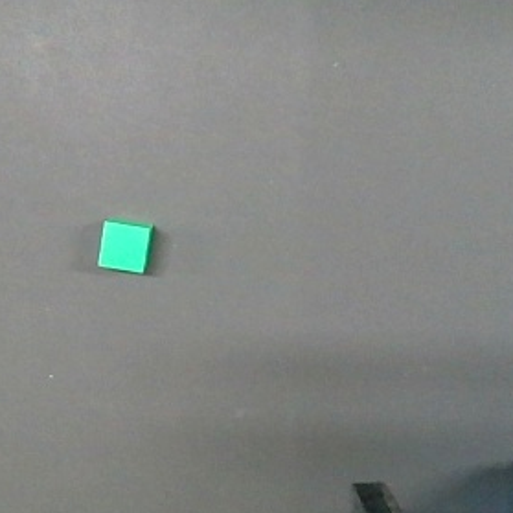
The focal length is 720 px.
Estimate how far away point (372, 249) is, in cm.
57.3
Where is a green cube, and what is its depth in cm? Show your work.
Location: (125, 241)
Edge pixels: (122, 271), (129, 222)
Size in the image = sqrt((129 - 122)**2 + (271 - 222)**2) = 49 px
Physical size ~ 3.8 cm
Depth = focal length * physical size / size in the image = 720 * 3.8 / 49 = 55.8 cm
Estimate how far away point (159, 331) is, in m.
0.59
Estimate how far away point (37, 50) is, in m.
0.56
